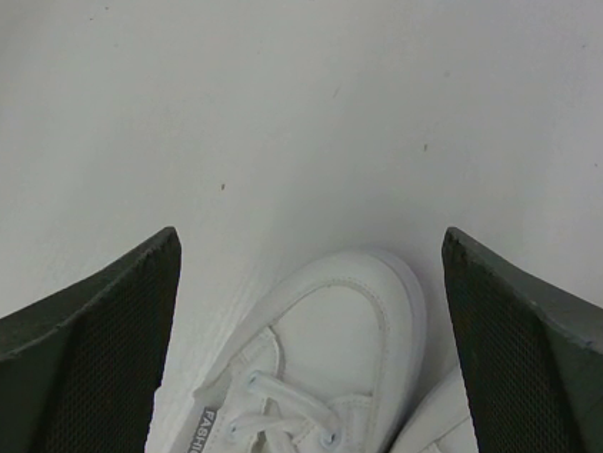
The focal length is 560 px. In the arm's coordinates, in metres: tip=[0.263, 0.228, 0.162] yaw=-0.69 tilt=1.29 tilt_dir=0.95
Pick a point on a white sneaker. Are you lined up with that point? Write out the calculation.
White sneaker: at (305, 395)
Spot straight below the gripper: (364, 307)
Gap right in the image ≈ -0.024 m
Gap up in the image ≈ -0.035 m
Image right, in the arm's axes = (cos(yaw), sin(yaw)) = (cos(-0.69), sin(-0.69)) = (0.771, -0.637)
Image up, in the arm's axes = (-sin(yaw), cos(yaw)) = (0.637, 0.771)
Move = gap right × image right + gap up × image up = -0.024 × (0.771, -0.637) + (-0.035) × (0.637, 0.771) = (-0.041, -0.012) m
Target = tip + move = (0.263, 0.228) + (-0.041, -0.012) = (0.222, 0.216) m
Distance to move = √((-0.041)² + (-0.012)²) = 0.043 m
Lined up (within 0.02 m)? 0.043 ≥ 0.02, so no
